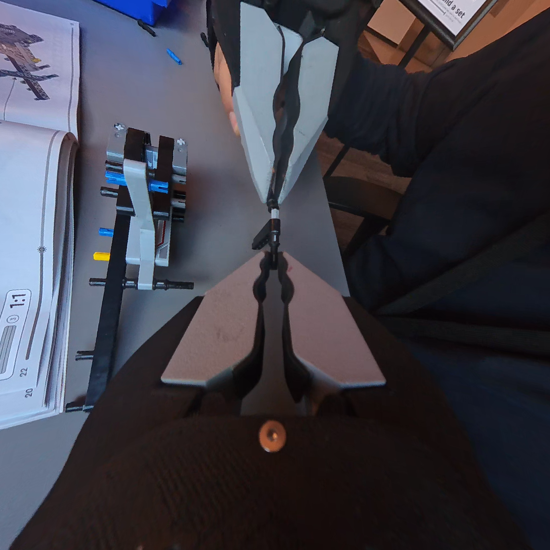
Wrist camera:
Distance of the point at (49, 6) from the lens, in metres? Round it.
I'd say 0.26 meters.
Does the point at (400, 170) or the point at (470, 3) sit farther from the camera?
The point at (470, 3) is more distant.
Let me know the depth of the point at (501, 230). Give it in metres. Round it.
It's 0.18 meters away.
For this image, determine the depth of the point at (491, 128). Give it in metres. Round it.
Close to 0.20 meters.
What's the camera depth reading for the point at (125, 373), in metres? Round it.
I'd say 0.07 meters.
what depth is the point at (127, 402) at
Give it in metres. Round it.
About 0.06 meters.
